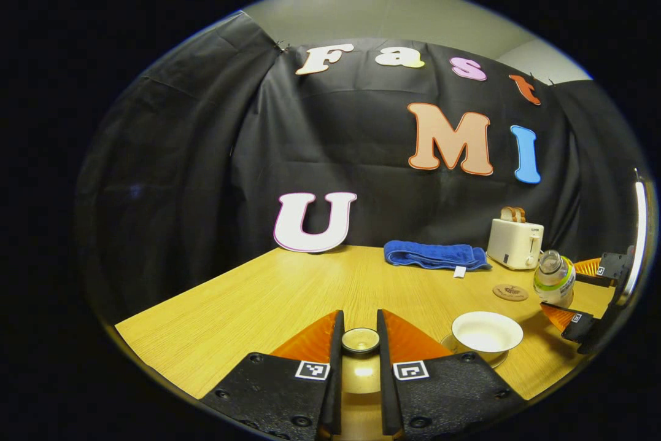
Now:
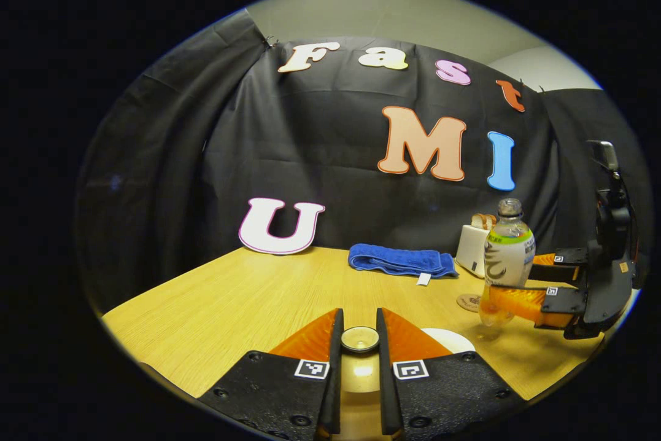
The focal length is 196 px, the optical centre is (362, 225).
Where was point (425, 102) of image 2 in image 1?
[447, 98]
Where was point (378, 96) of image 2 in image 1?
[402, 93]
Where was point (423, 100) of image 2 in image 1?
[445, 96]
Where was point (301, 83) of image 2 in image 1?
[321, 84]
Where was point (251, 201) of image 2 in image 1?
[282, 198]
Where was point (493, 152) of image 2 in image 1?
[517, 145]
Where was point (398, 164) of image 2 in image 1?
[428, 160]
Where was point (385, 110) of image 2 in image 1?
[411, 107]
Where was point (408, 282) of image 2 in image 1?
[445, 275]
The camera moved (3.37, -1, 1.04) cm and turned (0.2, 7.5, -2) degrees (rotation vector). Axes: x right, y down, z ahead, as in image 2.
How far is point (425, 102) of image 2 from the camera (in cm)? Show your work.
In image 1: (447, 98)
Lens distortion: too large to triangulate
Depth ≈ 69.8 cm
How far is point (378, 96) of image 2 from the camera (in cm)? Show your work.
In image 1: (402, 93)
Lens distortion: too large to triangulate
Depth ≈ 70.3 cm
